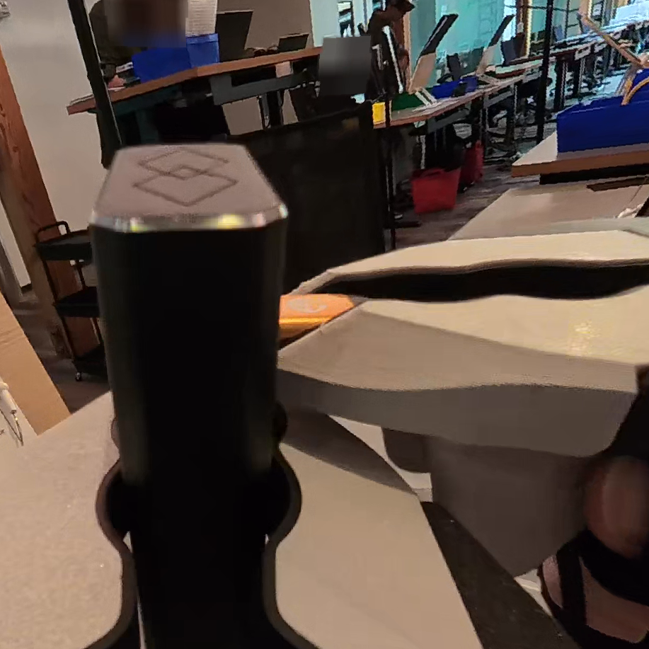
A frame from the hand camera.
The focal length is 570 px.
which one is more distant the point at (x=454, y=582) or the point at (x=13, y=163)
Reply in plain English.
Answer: Between the point at (x=454, y=582) and the point at (x=13, y=163), the more distant from the lens is the point at (x=13, y=163).
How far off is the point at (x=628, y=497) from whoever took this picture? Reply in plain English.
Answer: The distance from the camera to the point at (x=628, y=497) is 103 mm.
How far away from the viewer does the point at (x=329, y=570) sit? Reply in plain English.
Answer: The camera is separated from the point at (x=329, y=570) by 77 mm.
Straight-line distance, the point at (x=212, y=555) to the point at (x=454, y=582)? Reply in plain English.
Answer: Measured in 3D, the distance from the point at (x=212, y=555) to the point at (x=454, y=582) is 37 mm.
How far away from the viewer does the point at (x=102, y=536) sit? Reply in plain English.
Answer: The range from the camera to the point at (x=102, y=536) is 76 mm.
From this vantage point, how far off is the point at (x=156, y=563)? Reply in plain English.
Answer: The estimated depth of the point at (x=156, y=563) from the camera is 86 mm.
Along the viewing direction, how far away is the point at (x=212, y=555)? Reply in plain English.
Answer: The distance between the camera and the point at (x=212, y=555) comes out to 87 mm.
